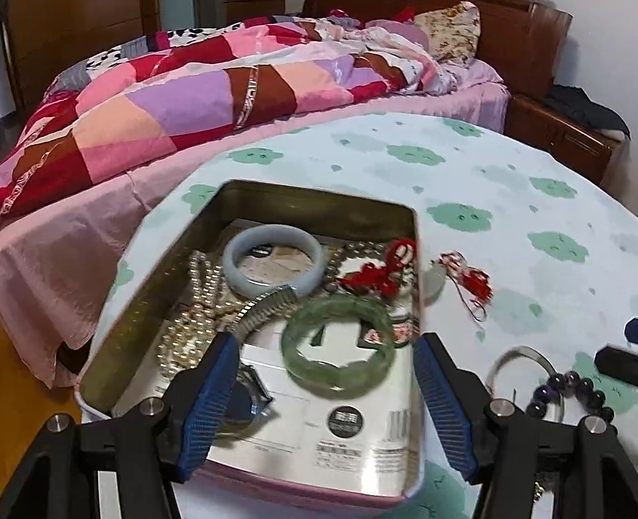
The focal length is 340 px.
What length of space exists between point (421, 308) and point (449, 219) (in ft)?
0.542

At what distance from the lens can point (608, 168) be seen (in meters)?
0.986

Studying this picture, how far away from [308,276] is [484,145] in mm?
347

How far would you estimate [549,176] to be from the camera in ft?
1.214

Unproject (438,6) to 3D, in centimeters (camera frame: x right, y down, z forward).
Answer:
(64.1, -136.4, 140.0)

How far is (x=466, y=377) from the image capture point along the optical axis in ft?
0.278

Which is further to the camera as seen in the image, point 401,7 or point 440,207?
point 401,7

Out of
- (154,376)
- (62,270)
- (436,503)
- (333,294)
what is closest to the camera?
(436,503)

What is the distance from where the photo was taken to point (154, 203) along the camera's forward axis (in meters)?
0.681

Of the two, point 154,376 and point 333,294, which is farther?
point 333,294

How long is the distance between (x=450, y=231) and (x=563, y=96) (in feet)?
4.916

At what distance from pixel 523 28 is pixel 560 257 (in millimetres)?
1528

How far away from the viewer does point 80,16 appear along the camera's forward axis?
1.763 m

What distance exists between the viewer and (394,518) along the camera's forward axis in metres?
0.125

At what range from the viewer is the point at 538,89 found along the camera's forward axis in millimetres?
1183

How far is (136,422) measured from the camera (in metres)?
0.067

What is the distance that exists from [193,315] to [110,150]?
2.069 feet

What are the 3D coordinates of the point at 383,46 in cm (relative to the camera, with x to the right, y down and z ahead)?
(26.0, -85.7, 117.6)

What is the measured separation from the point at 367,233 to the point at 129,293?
0.189m

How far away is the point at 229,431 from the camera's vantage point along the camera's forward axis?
0.154 metres

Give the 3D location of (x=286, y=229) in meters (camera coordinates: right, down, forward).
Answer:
(-0.025, -0.023, 0.263)

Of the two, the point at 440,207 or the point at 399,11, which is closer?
the point at 440,207

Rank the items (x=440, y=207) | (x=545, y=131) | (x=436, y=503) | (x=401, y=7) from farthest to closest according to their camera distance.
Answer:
(x=401, y=7) > (x=545, y=131) > (x=440, y=207) > (x=436, y=503)
